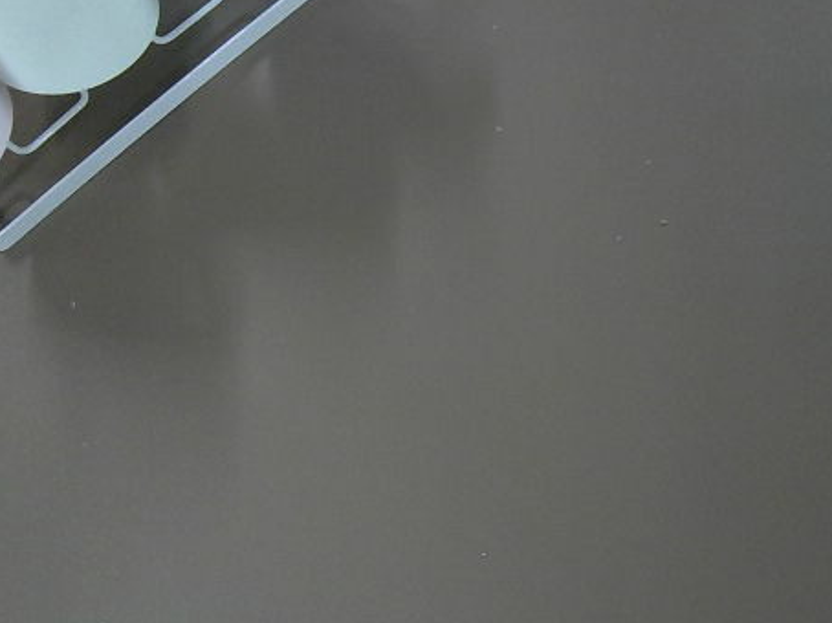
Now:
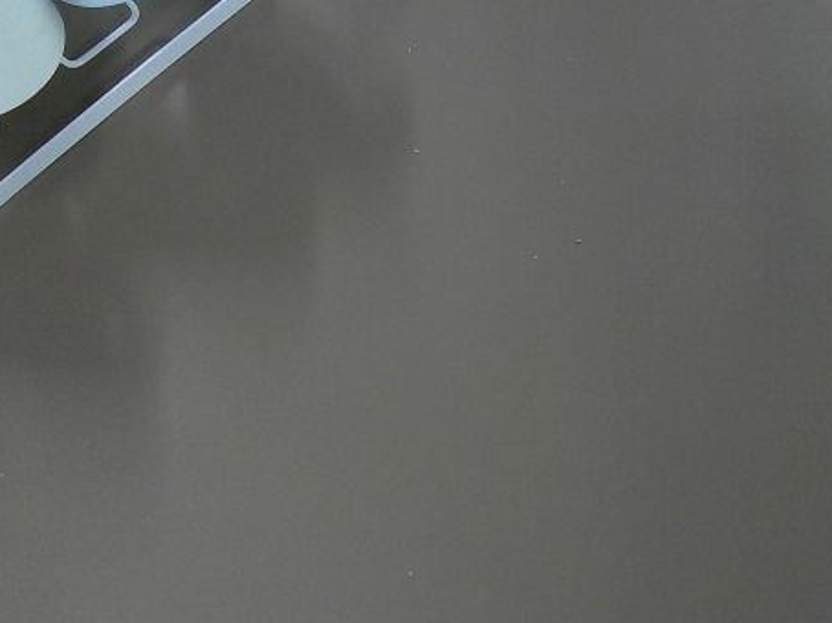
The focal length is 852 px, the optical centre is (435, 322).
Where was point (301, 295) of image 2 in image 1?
[381, 273]
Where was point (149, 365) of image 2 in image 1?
[230, 339]
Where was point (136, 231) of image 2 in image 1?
[219, 207]
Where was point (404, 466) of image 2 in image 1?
[481, 447]
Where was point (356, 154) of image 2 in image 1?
[438, 133]
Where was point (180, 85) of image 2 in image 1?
[264, 62]
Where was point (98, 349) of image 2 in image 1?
[180, 322]
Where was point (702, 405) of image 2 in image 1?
[789, 395]
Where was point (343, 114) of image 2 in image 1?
[426, 92]
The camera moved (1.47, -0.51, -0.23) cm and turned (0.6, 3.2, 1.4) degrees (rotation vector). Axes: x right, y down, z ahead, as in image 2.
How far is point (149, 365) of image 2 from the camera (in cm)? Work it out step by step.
Same point in image 1: (230, 339)
Lens distortion: small
With the camera's turn undone = (230, 339) rotated by (-0.6, -3.2, -1.4) degrees = (179, 354)
Disparity in x = 179 − 149 = 30 px
Pixels from centre = 179 − 435 = -256 px
Depth = (focal length × move right − pixels from centre × move ahead) / disparity = (852 × 1.47 − (-256) × (-0.23)) / 30 = (1252.44 − 58.88) / 30 = 1193.56 / 30 = 39.8 cm
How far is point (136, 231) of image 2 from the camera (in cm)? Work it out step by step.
Same point in image 1: (219, 207)
Lens distortion: small
With the camera's turn undone = (219, 207) rotated by (-0.6, -3.2, -1.4) degrees = (165, 220)
Disparity in x = 165 − 136 = 29 px
Pixels from centre = 165 − 435 = -270 px
Depth = (focal length × move right − pixels from centre × move ahead) / disparity = (852 × 1.47 − (-270) × (-0.23)) / 29 = (1252.44 − 62.1) / 29 = 1190.34 / 29 = 41.0 cm
